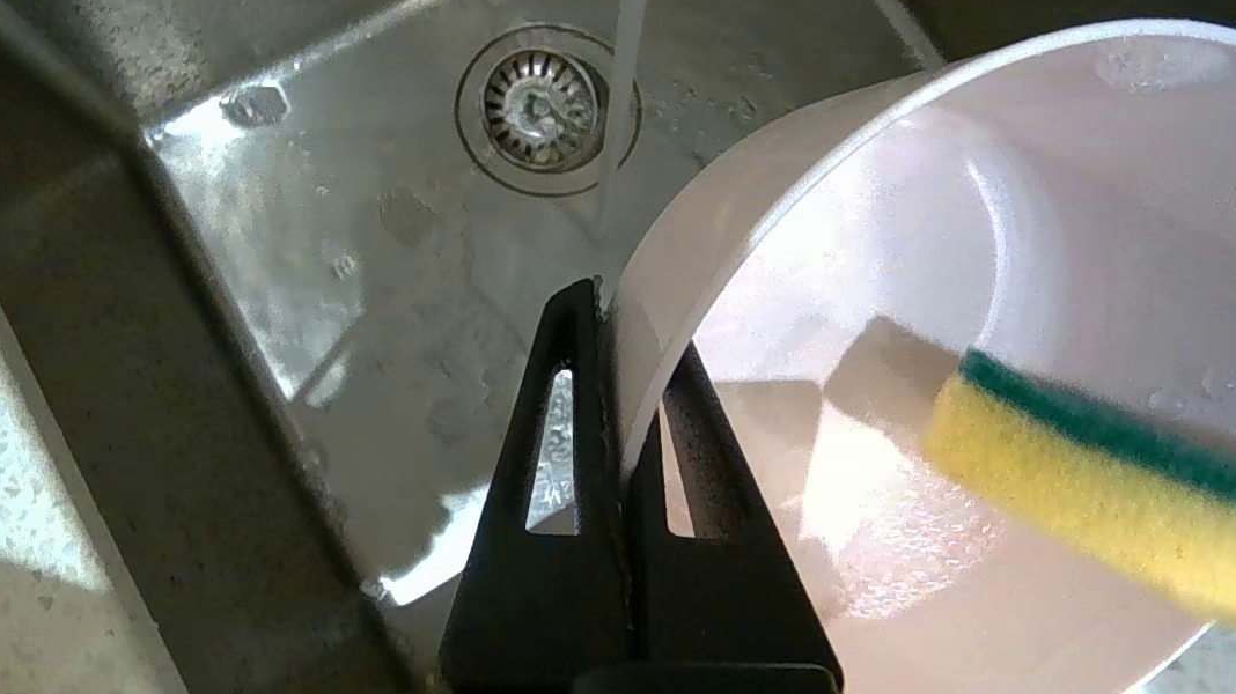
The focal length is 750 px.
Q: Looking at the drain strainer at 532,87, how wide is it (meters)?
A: 0.096m
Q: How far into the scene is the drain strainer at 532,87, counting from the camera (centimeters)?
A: 48.6cm
